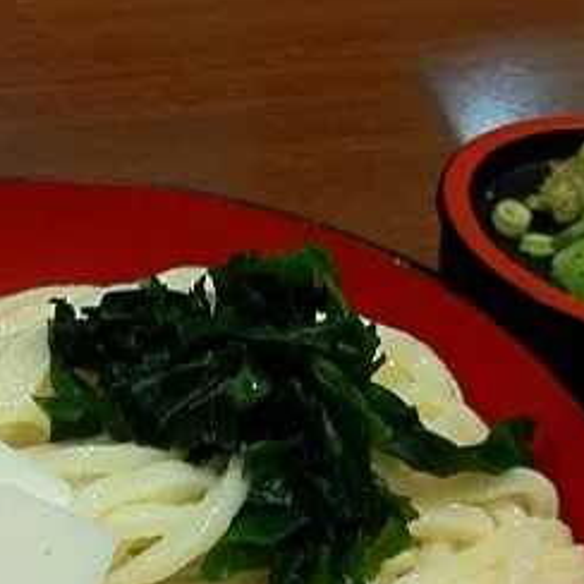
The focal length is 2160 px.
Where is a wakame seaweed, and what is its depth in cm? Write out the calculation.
Pixel: (264, 412)
Edge pixels: (53, 302), (412, 508)
Span in the image = √((412 − 53)² + (508 − 302)²) = 414 px
Physical span ≈ 7.1 cm
Distance from the camera = focal length × physical span / span in the image = 2160 × 7.1 / 414 = 37.0 cm
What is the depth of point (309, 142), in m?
0.573
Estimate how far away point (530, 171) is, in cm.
47.0
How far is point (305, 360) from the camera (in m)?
0.366
